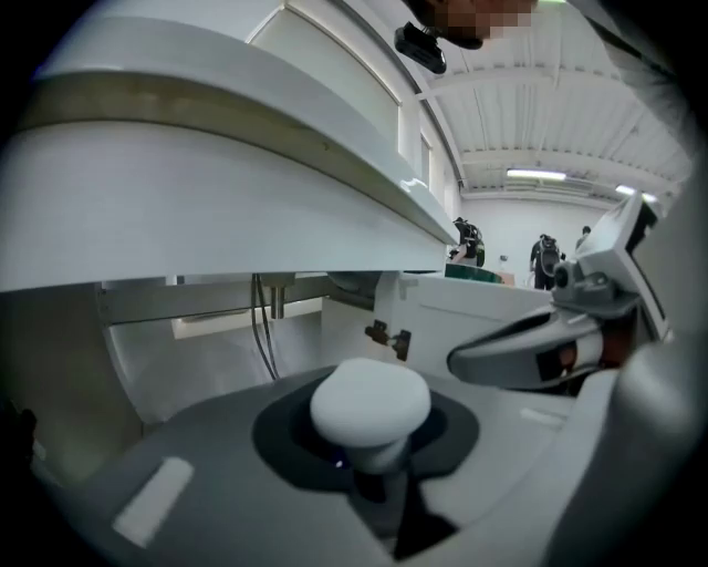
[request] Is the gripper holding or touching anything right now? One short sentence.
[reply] It doesn't appear to be holding anything.
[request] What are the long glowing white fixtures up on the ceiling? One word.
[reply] Lights
[request] Give the depth of the spot at column 209, row 350 relative to the camera. No need to be exact.
[reply] The spot at column 209, row 350 sits about 42 cm away.
[request] Please determine whether the point at column 392, row 307 is closer to the camera than the point at column 299, row 360.
[reply] yes
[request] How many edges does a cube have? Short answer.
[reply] 12 edges
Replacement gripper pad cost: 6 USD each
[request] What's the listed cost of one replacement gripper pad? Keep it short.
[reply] 6 USD
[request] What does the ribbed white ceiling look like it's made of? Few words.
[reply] Corrugated metal, painted white
